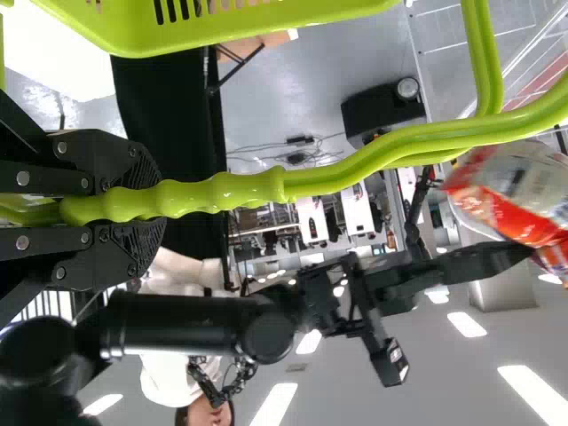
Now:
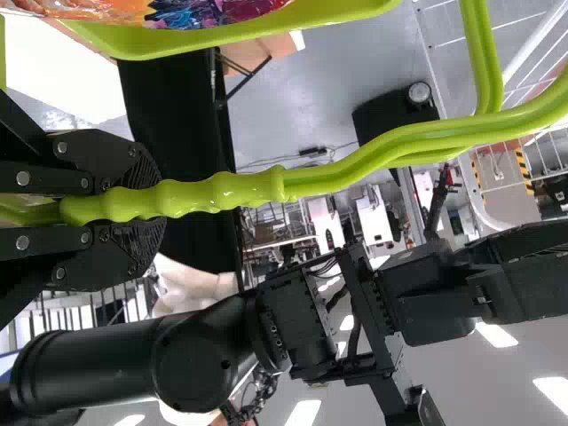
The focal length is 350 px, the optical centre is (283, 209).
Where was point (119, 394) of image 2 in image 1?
moved
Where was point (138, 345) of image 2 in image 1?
moved
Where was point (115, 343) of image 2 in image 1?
moved
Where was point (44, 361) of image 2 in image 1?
moved
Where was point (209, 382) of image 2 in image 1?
moved
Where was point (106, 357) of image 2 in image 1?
moved
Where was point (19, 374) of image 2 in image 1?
moved
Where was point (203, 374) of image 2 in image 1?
moved
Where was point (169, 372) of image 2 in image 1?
moved
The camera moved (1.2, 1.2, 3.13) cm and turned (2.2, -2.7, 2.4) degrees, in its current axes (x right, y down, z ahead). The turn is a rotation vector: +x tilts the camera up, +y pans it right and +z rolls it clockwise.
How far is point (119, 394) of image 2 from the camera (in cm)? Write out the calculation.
Match in image 1: it moved, so can't triangulate
Depth: about 28.6 cm
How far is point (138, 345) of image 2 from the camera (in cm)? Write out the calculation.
Match in image 1: it moved, so can't triangulate
Depth: about 28.8 cm
